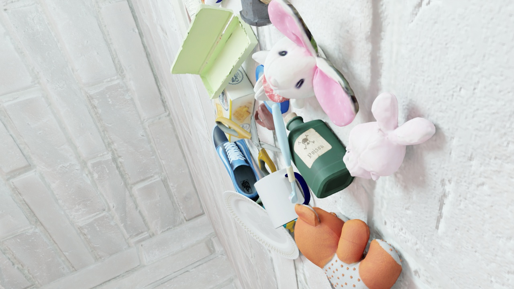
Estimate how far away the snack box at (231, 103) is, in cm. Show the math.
Edges: (241, 67), (232, 120)
Real size ≈ 12.6 cm
Size in pixels = √((241 - 232)² + (120 - 67)²) = 54 px
Focal length ≈ 370 px
Depth = focal length × real size / size in pixels = 370 × 12.6 / 54 = 86.3 cm
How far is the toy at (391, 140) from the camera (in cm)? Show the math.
Edges: (396, 99), (345, 166)
Real size ≈ 8.6 cm
Size in pixels = √((396 - 345)² + (166 - 99)²) = 84 px
Depth = focal length × real size / size in pixels = 370 × 8.6 / 84 = 37.9 cm
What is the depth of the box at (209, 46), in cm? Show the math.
Edges: (226, 8), (183, 73)
Real size ≈ 15.0 cm
Size in pixels = √((226 - 183)² + (73 - 8)²) = 78 px
Depth = focal length × real size / size in pixels = 370 × 15.0 / 78 = 71.2 cm
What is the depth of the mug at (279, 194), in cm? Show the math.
Edges: (270, 173), (294, 220)
Real size ≈ 10.4 cm
Size in pixels = √((294 - 270)² + (220 - 173)²) = 53 px
Depth = focal length × real size / size in pixels = 370 × 10.4 / 53 = 72.6 cm
